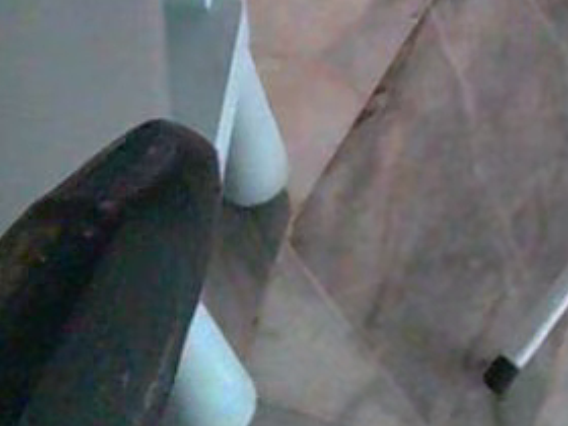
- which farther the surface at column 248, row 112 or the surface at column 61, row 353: the surface at column 248, row 112
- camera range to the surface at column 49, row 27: 12.6 inches
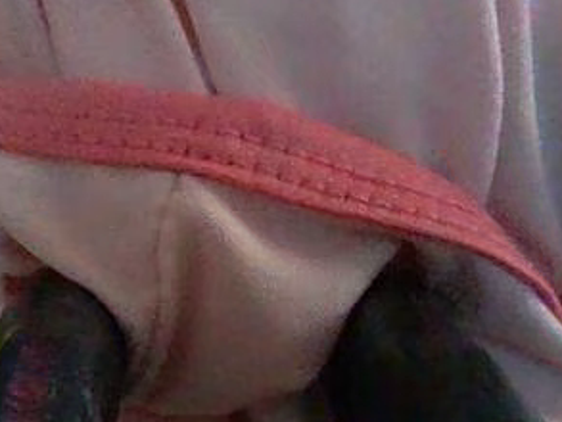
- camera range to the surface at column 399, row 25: 3.6 inches
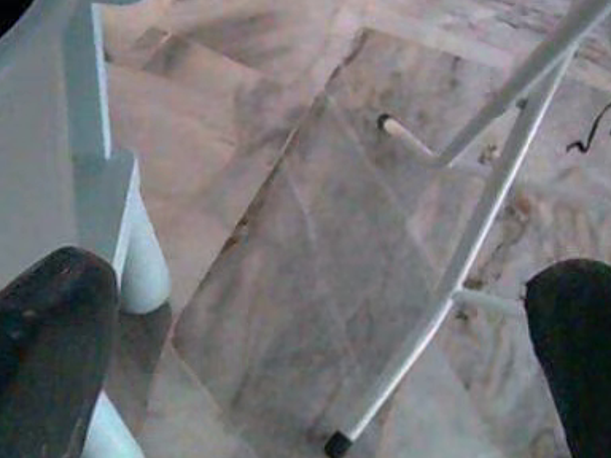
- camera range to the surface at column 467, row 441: 31.7 inches
